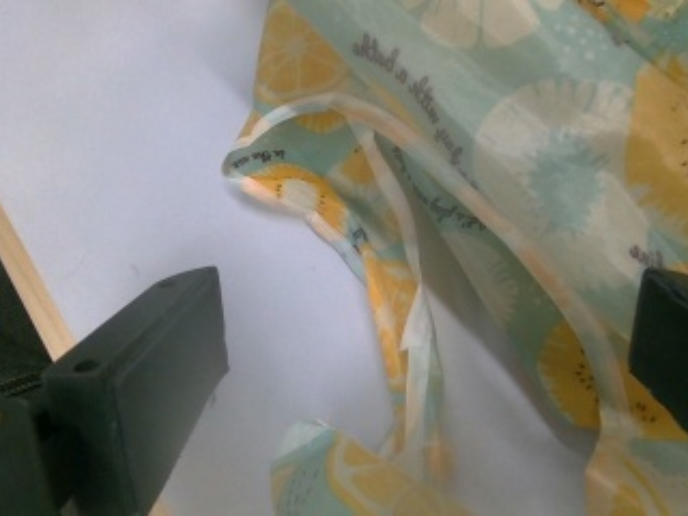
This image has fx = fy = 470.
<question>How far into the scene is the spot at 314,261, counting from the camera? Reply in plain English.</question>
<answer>The spot at 314,261 lies at roughly 19.0 cm from the camera.</answer>
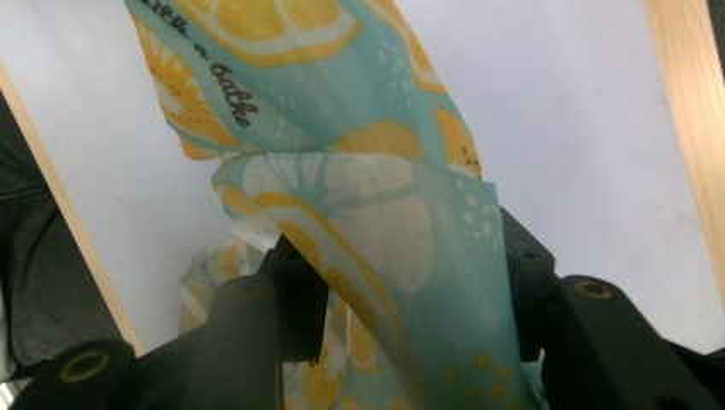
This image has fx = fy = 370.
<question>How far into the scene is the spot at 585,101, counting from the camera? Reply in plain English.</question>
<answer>The spot at 585,101 lies at roughly 31.4 cm from the camera.</answer>
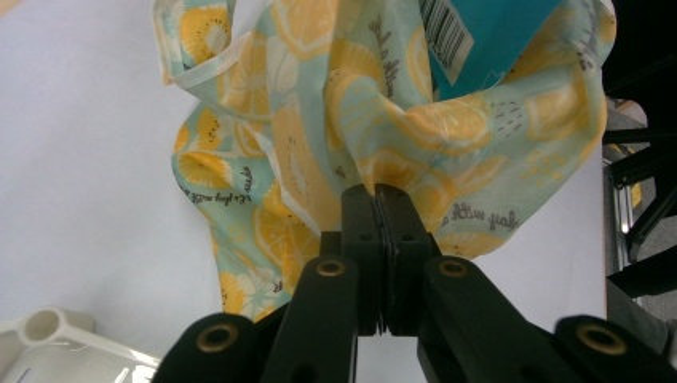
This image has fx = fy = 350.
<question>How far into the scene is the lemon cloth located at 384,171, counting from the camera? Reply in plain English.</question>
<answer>The lemon cloth located at 384,171 lies at roughly 10.9 cm from the camera.</answer>
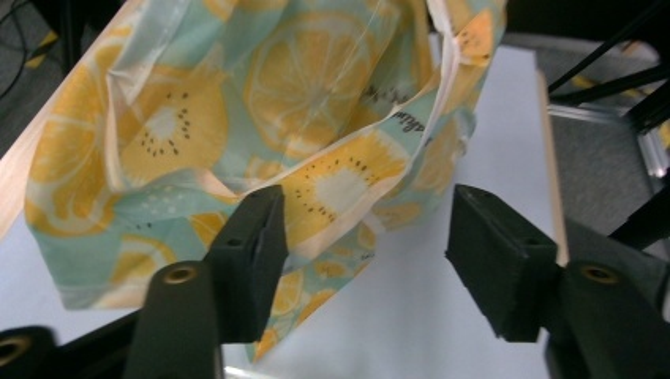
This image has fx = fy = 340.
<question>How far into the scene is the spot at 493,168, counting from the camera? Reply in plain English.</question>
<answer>The spot at 493,168 lies at roughly 37.0 cm from the camera.</answer>
